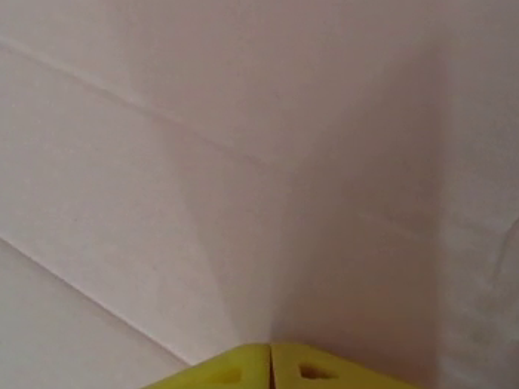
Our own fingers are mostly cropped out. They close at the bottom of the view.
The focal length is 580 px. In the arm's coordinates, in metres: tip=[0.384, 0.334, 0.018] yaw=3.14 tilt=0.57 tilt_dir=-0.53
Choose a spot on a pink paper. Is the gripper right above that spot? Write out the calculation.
Pink paper: pixel (166, 94)
Going straight down, the gripper lands at: (279, 369)
Error right in the picture: about -0.019 m
Error up in the picture: about 0.045 m
Picture right, in the arm's axes = (cos(yaw), sin(yaw)) = (cos(3.14), sin(3.14)) = (-1.000, 0.002)
Picture up, in the arm's axes = (-sin(yaw), cos(yaw)) = (-0.002, -1.000)
Move = error right * picture right + error up * picture up = -0.019 * (-1.000, 0.002) + 0.045 * (-0.002, -1.000) = (0.019, -0.045) m
Goal = tip + move = (0.384, 0.334) + (0.019, -0.045) = (0.403, 0.289) m
Distance to move = sqrt(0.019^2 + (-0.045)^2) = 0.049 m
Lined up (within 0.02 m)? 0.049 >= 0.02, so no
